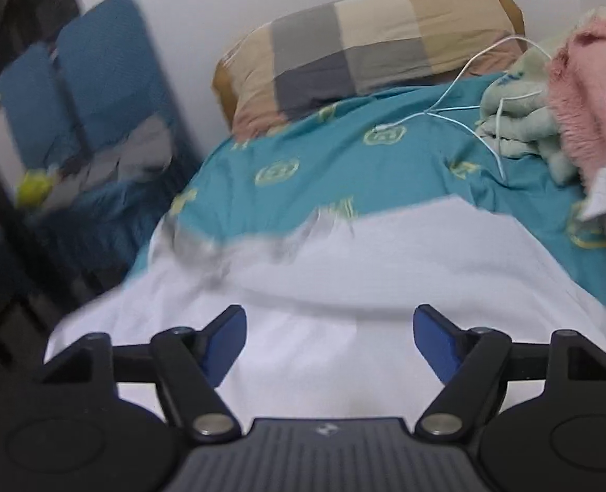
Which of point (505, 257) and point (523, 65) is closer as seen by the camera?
point (505, 257)

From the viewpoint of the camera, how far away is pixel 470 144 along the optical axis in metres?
0.507

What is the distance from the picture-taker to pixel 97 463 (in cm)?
4.6

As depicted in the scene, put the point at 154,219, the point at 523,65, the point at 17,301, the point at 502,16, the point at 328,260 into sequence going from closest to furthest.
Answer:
the point at 328,260
the point at 523,65
the point at 502,16
the point at 154,219
the point at 17,301

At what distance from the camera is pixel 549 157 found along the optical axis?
0.407 meters

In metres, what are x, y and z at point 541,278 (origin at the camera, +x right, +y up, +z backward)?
(0.174, -0.026, -0.249)

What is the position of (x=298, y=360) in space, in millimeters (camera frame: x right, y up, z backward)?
(-4, -85, -283)

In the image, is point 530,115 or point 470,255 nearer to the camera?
point 470,255

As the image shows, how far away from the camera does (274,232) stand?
1.572ft

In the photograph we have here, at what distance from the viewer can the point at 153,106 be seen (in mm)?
1131

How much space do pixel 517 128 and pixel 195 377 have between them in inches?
21.85

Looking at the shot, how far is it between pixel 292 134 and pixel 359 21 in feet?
1.068

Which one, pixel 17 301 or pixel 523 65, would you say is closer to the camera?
pixel 523 65

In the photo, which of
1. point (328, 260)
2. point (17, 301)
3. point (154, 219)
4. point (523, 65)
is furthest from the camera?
point (17, 301)

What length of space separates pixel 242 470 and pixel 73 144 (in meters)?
1.389

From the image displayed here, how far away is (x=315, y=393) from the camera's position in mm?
250

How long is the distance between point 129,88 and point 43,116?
351 mm

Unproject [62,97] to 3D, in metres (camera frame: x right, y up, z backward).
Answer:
(-0.845, 0.494, -1.095)

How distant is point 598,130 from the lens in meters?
0.290

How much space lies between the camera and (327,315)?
0.312m

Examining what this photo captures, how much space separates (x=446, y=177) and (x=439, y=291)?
0.203 metres

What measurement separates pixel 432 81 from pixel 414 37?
0.113 meters

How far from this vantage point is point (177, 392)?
0.069 m
